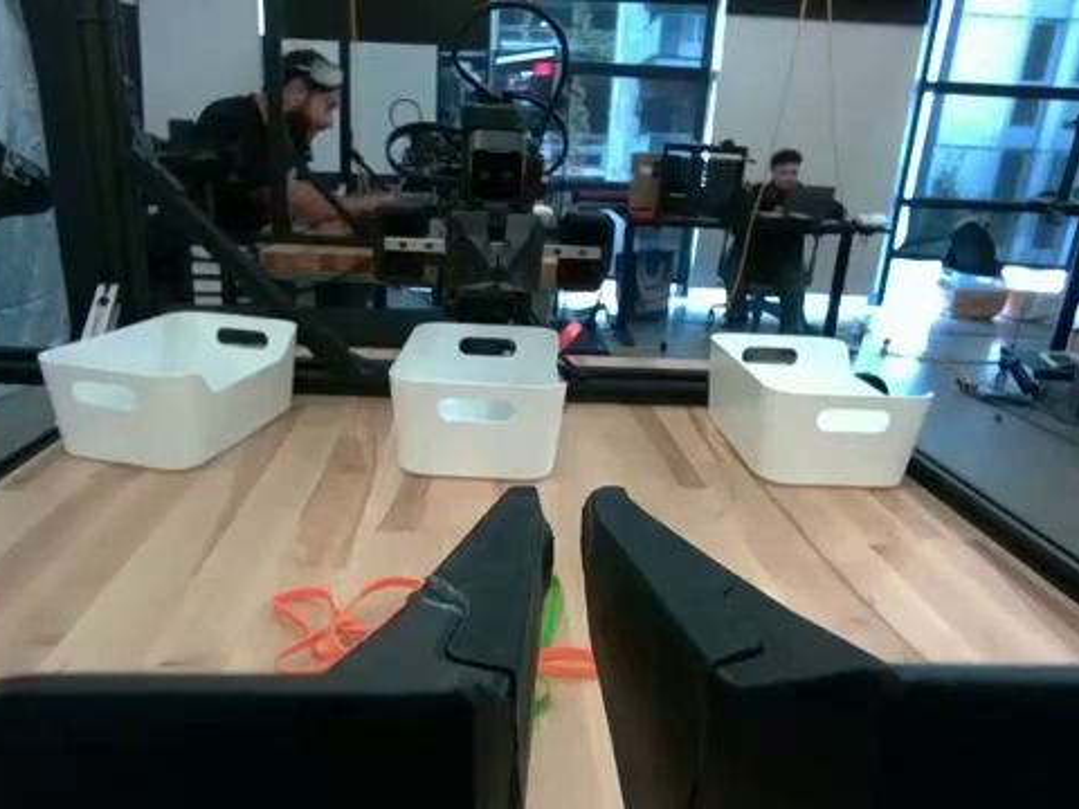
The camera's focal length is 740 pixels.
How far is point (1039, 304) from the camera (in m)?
3.953
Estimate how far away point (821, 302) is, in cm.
395.1
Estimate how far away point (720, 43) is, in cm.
375.5
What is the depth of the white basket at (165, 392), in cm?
60.0
